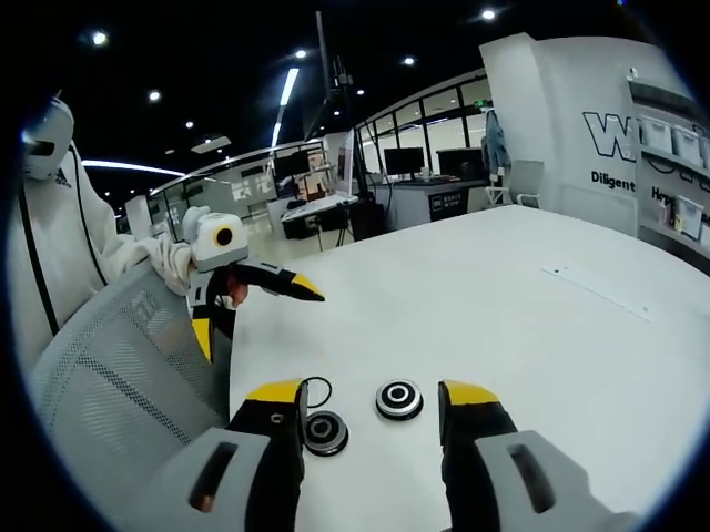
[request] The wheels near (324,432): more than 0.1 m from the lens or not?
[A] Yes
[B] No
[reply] A
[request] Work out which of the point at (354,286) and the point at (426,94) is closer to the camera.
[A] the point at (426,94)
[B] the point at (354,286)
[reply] B
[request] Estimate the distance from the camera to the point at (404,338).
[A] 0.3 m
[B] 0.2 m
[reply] A
